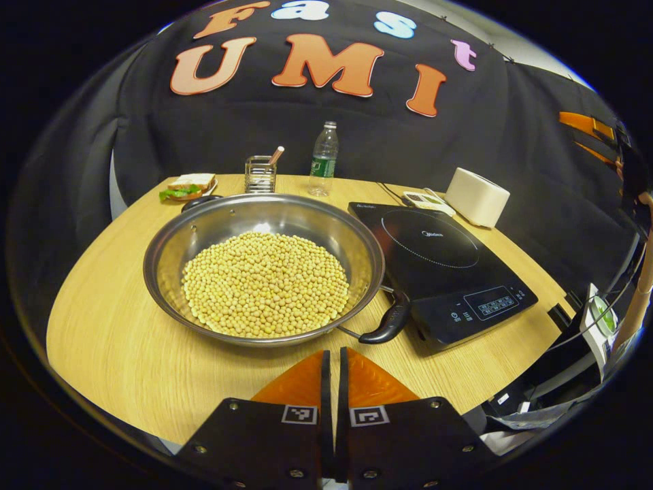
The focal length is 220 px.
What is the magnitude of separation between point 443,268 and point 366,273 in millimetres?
136

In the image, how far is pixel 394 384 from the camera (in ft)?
0.30

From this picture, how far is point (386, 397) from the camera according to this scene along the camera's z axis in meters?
0.08

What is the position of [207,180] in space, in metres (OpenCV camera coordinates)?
(-0.309, -0.190, 0.481)

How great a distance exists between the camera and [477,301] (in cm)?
23.5

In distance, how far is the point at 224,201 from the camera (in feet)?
1.01

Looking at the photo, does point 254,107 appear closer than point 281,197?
No

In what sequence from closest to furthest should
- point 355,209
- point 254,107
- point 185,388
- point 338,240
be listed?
point 185,388, point 338,240, point 355,209, point 254,107

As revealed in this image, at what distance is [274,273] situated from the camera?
27.6cm

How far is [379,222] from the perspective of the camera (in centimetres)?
38.2

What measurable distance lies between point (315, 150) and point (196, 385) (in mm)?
581

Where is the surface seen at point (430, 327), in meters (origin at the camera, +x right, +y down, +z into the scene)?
(0.110, 0.099, 0.197)

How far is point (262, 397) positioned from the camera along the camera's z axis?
7.9cm

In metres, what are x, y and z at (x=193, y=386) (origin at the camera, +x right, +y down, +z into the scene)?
(-0.129, 0.152, 0.134)

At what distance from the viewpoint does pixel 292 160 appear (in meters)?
0.77

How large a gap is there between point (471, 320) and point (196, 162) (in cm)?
97.0

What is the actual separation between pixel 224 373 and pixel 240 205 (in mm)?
270

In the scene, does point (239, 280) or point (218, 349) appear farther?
point (239, 280)

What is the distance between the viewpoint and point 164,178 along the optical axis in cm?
69.9

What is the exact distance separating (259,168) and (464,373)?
0.57 metres

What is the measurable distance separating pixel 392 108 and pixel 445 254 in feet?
2.30

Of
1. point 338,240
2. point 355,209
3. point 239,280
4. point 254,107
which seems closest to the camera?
point 239,280

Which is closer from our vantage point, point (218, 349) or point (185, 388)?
point (185, 388)
